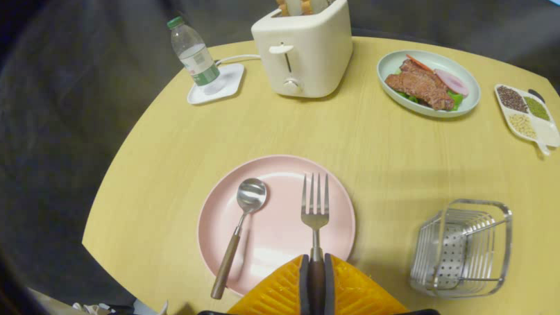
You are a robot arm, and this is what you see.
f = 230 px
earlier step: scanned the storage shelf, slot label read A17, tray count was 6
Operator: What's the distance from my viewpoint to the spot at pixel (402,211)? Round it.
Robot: 0.25 meters
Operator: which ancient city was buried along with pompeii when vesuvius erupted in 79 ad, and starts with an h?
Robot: herculaneum
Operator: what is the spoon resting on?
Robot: a pink plate
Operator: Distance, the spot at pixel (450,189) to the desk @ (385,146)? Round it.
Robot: 0.12 meters
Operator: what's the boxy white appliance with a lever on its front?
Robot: a toaster
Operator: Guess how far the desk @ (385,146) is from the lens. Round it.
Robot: 0.31 meters
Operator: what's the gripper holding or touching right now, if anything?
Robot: it has the handle of a fork between its fingers.
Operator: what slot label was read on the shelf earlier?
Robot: A17
